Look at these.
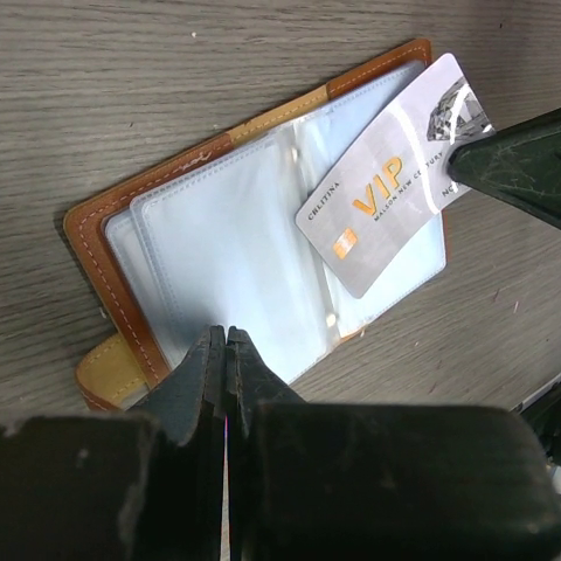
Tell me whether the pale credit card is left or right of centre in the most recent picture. right
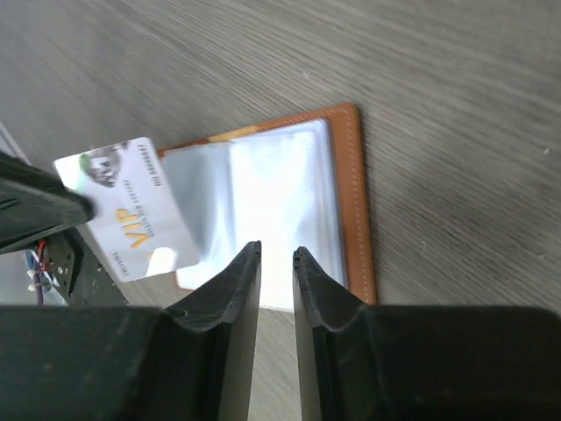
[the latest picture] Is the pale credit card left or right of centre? left
